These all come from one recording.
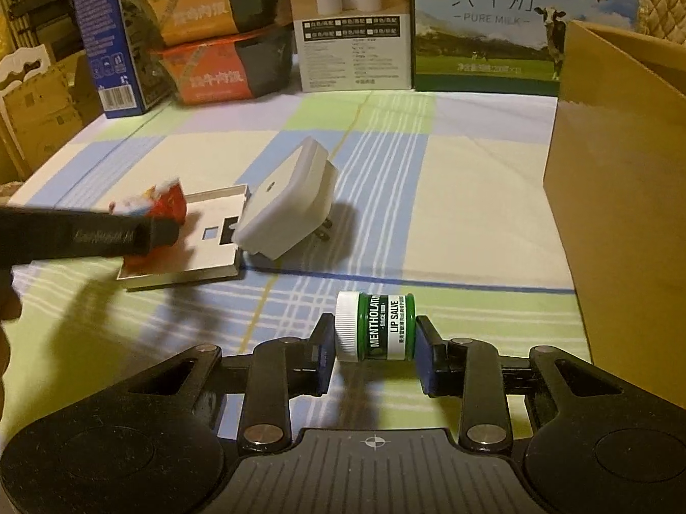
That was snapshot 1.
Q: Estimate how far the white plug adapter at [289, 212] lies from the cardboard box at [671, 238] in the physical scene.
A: 17.2 centimeters
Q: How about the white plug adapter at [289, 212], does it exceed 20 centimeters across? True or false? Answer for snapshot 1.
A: false
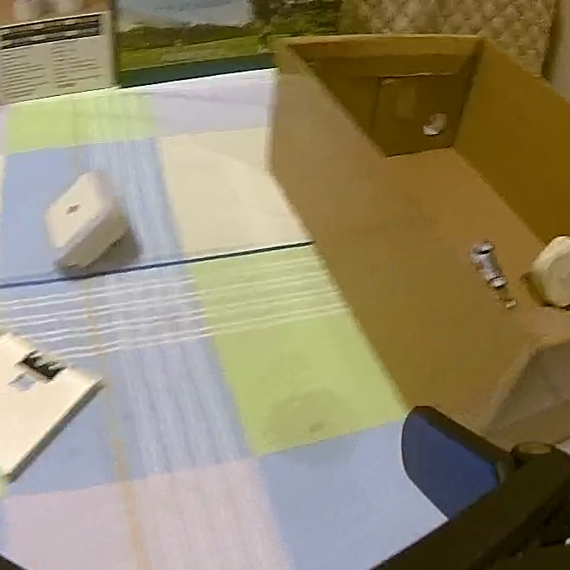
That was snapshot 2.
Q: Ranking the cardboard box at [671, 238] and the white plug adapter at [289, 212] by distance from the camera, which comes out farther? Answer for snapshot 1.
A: the white plug adapter
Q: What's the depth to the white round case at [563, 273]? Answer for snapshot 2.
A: 42.3 centimeters
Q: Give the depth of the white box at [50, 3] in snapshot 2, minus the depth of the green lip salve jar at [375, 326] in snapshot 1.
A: 45.2 centimeters
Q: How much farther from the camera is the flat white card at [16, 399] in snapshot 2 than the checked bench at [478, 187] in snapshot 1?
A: 10.5 centimeters
